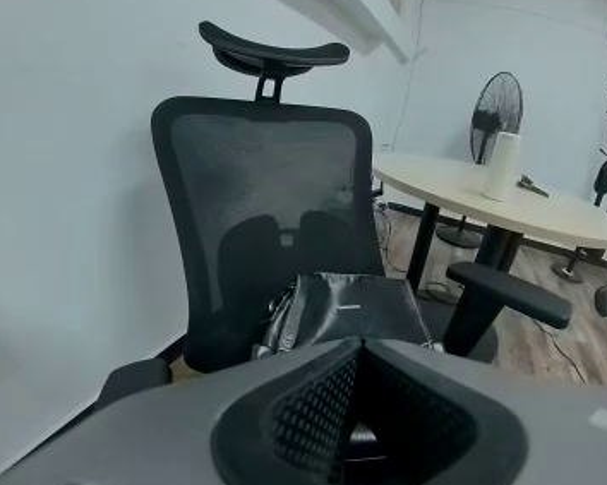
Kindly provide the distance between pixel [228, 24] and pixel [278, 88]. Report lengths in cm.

about 33.1 cm

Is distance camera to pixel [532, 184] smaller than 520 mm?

no

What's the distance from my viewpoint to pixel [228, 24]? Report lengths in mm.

about 640 mm

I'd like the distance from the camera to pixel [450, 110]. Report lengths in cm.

about 166.2 cm

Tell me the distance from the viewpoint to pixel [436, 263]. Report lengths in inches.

about 63.3 in

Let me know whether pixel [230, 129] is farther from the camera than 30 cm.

yes

